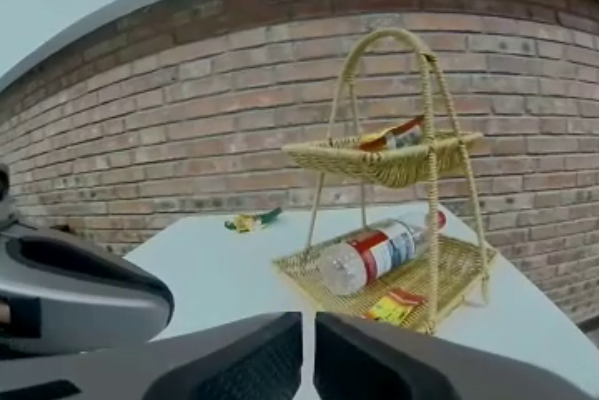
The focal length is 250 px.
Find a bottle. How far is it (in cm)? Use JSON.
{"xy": [351, 265], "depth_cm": 30.7}
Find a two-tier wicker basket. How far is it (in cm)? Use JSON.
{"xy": [455, 265], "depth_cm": 33.6}
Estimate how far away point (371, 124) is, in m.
0.652
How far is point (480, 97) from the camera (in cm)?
59.1
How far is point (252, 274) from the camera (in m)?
0.439
